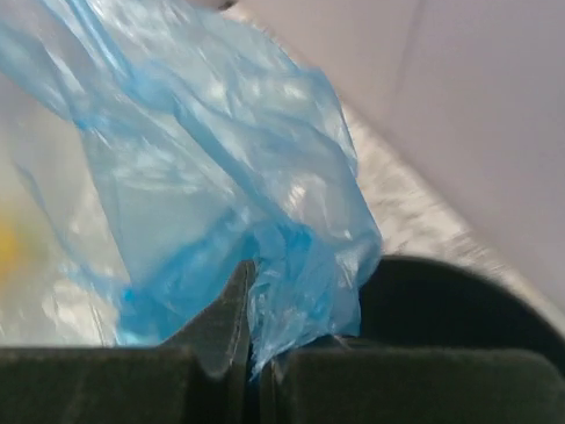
Which is more close to camera, the spot at pixel (505, 237) or the spot at pixel (165, 86)? Answer in a sentence.
Between the spot at pixel (165, 86) and the spot at pixel (505, 237), the nearer to the camera turns out to be the spot at pixel (165, 86).
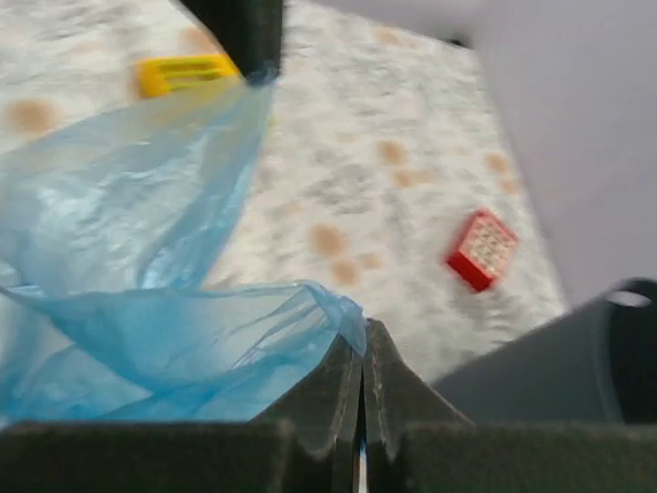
Which is more close to camera, the spot at pixel (171, 50) or the spot at pixel (617, 87)? Answer in a sentence.
Between the spot at pixel (617, 87) and the spot at pixel (171, 50), the nearer to the camera turns out to be the spot at pixel (171, 50).
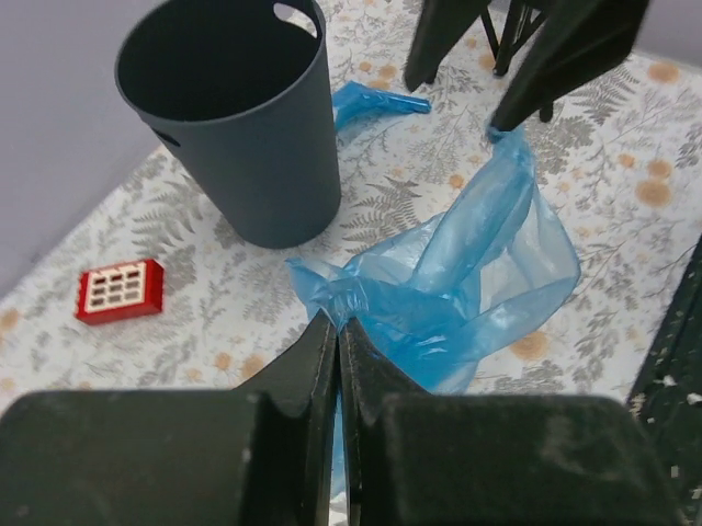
Which is more close to camera, the spot at pixel (170, 38) or the spot at pixel (91, 175)? Answer in a sentence.
Between the spot at pixel (91, 175) and the spot at pixel (170, 38), the nearer to the camera turns out to be the spot at pixel (170, 38).
